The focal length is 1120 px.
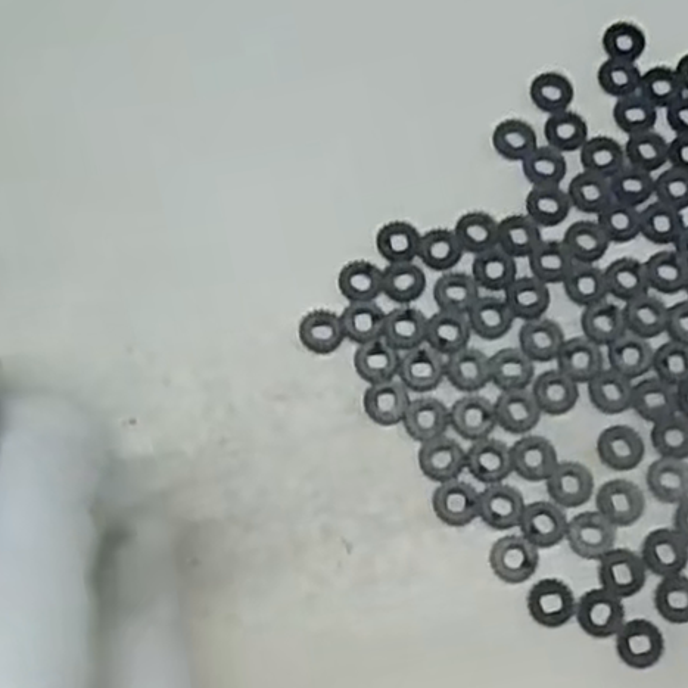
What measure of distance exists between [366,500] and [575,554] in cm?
4.9

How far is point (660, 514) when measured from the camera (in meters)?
0.252

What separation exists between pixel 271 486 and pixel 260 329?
38 millimetres

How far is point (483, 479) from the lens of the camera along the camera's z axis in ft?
0.835

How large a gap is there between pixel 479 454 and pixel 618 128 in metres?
0.091

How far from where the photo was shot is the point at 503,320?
10.51 inches

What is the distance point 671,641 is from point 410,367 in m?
0.085

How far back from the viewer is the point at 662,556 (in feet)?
0.817

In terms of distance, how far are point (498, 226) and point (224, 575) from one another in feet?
0.349

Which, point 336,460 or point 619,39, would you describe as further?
point 619,39

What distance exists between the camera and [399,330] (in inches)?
10.45

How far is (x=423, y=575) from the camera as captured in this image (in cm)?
24.8

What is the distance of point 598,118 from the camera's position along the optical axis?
283 mm

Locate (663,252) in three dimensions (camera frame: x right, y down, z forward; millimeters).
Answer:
(78, -22, 273)

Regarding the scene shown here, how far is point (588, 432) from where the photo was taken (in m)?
0.259

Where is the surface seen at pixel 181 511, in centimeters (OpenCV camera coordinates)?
(-3.7, 3.8, 25.3)

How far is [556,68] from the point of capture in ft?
0.940

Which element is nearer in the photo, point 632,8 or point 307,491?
point 307,491

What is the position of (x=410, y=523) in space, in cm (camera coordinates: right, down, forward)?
(1.5, 4.1, 25.2)

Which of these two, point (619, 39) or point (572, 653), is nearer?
point (572, 653)

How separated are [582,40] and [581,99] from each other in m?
0.016
